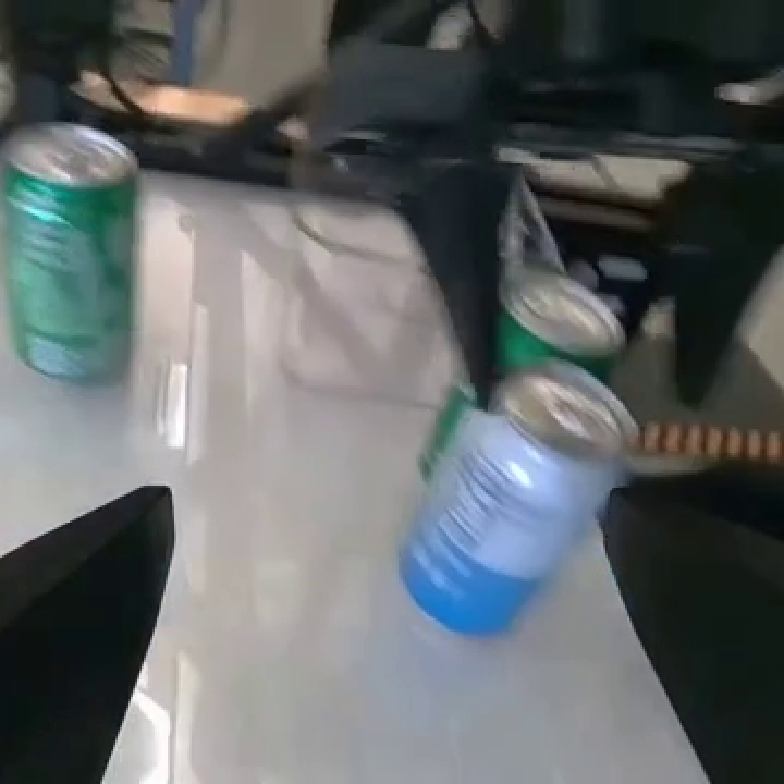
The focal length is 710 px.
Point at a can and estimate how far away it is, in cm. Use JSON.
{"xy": [72, 170], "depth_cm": 32.5}
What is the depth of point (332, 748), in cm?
28.0
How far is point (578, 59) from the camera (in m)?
0.18
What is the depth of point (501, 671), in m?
0.32
